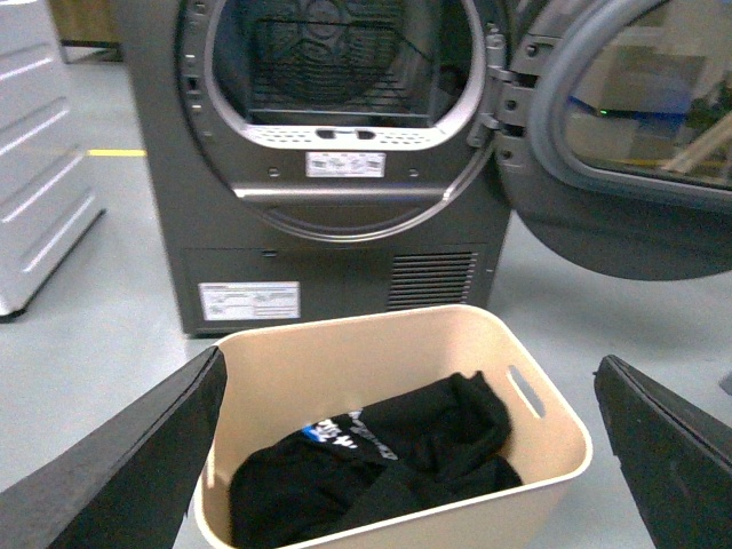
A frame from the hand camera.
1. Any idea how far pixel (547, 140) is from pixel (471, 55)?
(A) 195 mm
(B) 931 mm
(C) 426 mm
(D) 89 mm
(A)
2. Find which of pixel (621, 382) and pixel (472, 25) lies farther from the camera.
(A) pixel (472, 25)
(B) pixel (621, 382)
(A)
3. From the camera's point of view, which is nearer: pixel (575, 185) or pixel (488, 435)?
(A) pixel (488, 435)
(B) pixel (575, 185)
(A)
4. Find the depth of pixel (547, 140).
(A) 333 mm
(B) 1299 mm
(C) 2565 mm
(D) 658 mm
(D)
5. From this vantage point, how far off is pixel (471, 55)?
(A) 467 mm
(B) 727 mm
(B)
